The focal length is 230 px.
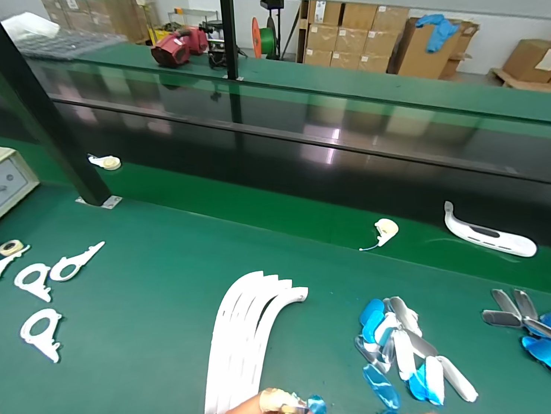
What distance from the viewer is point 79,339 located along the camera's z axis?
1.240 ft

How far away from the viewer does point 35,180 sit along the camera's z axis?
0.581 m

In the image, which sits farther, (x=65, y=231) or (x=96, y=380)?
(x=65, y=231)

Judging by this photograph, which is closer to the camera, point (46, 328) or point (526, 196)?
point (46, 328)

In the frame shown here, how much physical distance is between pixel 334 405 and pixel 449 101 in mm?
2309

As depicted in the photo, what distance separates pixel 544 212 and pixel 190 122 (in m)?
1.842

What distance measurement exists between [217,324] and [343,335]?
0.204 metres

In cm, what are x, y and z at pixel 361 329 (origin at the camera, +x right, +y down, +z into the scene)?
(14.1, 20.2, 38.7)

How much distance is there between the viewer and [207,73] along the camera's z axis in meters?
1.258

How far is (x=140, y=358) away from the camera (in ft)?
1.225

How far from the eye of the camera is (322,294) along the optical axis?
1.423ft

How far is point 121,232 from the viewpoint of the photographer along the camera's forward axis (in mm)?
511

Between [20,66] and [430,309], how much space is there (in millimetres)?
776

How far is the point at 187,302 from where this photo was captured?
1.452 feet

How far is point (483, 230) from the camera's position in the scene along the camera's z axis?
53.1cm

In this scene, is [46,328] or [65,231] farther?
[65,231]

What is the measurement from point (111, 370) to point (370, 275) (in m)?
0.462

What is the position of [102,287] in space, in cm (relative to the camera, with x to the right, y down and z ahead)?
(-32.0, 14.9, 43.5)

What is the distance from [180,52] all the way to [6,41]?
3.287 ft

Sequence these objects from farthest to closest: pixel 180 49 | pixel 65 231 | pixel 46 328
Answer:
pixel 180 49
pixel 65 231
pixel 46 328

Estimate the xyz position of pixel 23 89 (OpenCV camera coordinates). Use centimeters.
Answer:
(-39.9, -18.6, 37.1)

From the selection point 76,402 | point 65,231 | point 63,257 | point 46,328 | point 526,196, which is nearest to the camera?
point 76,402

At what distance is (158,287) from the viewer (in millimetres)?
448
